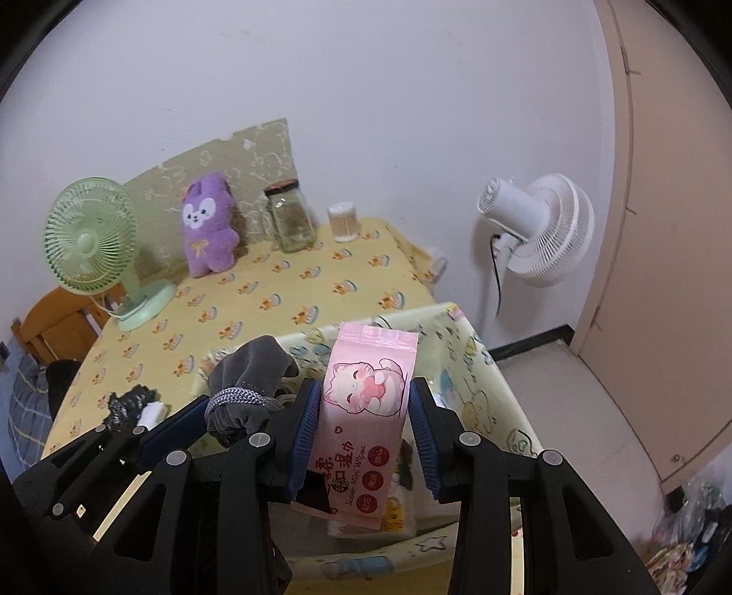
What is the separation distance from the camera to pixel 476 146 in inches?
22.81

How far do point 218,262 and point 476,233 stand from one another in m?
0.669

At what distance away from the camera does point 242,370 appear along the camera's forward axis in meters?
0.124

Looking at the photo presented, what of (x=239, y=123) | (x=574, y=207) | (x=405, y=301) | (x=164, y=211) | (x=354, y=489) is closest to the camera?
(x=354, y=489)

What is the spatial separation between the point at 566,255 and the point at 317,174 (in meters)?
0.565

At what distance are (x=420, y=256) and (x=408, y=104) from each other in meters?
0.393

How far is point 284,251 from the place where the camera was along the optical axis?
0.558m

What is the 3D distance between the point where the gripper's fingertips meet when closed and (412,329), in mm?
82

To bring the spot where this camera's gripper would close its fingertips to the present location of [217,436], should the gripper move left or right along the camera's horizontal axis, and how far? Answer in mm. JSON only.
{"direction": "left", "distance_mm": 70}

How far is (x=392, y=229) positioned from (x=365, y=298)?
0.332m

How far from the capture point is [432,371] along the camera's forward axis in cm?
22.6

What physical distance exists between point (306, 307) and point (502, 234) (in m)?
0.473

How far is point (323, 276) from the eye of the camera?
0.454 m

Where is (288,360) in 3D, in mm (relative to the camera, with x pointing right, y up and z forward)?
(-38, -23, 136)

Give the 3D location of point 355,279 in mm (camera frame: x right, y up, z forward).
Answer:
(-12, 55, 431)

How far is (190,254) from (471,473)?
0.634 meters

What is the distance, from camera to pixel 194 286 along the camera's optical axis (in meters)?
0.525

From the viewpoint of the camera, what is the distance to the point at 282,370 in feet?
0.433

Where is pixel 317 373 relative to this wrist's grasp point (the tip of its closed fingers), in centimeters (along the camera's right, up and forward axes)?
(-3.6, -0.8, 7.9)

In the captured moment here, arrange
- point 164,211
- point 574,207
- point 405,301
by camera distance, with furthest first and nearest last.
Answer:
point 164,211 > point 574,207 > point 405,301

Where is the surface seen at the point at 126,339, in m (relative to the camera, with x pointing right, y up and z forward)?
(-0.473, -0.049, 0.413)

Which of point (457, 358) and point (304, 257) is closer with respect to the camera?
point (457, 358)

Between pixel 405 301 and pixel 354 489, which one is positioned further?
pixel 405 301

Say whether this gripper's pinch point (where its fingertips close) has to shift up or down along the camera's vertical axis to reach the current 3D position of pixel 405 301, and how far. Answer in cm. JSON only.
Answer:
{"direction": "up", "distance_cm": 5.4}

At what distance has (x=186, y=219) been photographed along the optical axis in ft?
1.628

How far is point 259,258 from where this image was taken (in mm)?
566
